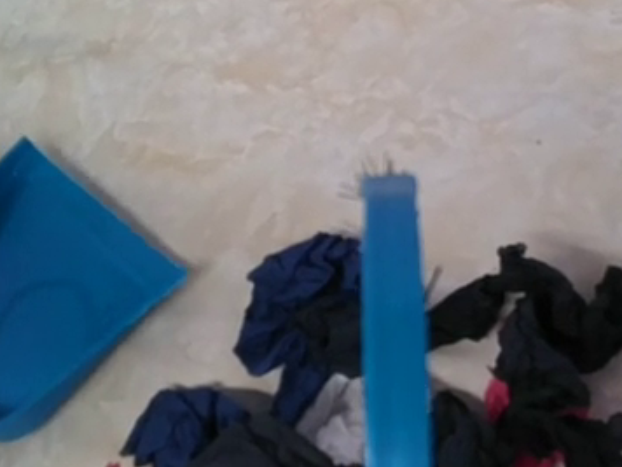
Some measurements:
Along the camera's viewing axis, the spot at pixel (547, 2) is 14.5 inches out.
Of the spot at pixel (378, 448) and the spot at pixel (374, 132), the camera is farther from the spot at pixel (374, 132).
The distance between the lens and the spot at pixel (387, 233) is 5.0 inches.
